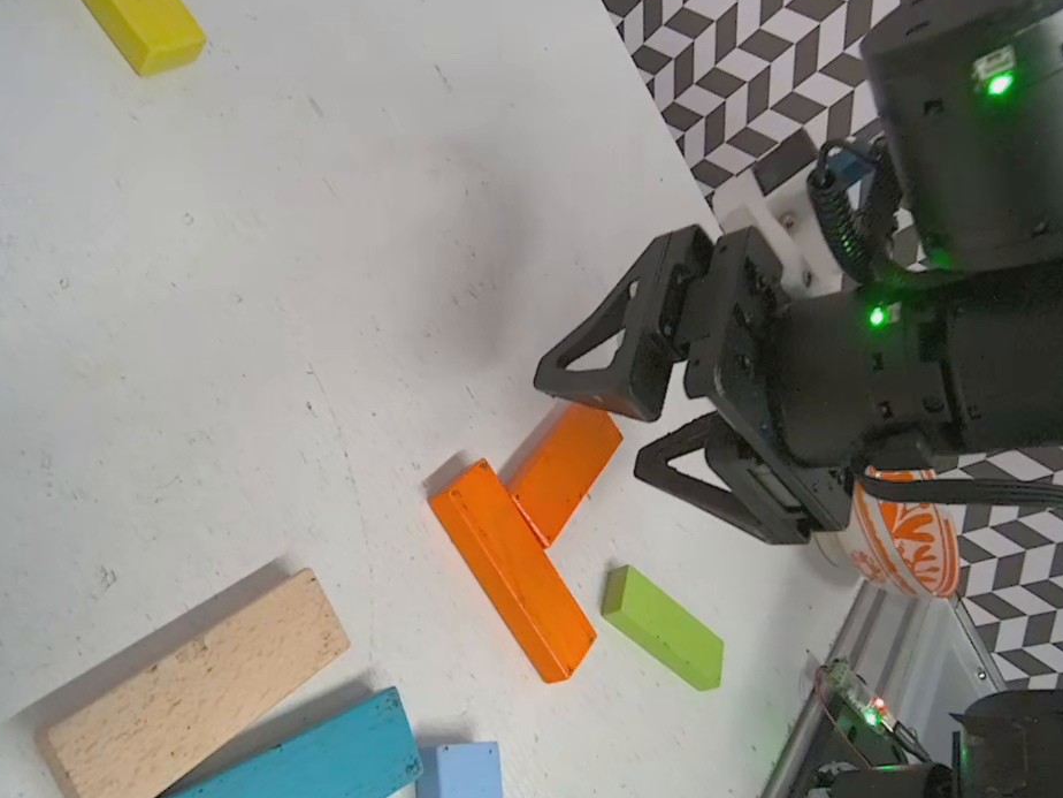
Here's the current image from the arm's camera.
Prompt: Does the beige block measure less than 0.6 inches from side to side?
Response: nope

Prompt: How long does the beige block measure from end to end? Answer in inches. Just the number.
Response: 3.6

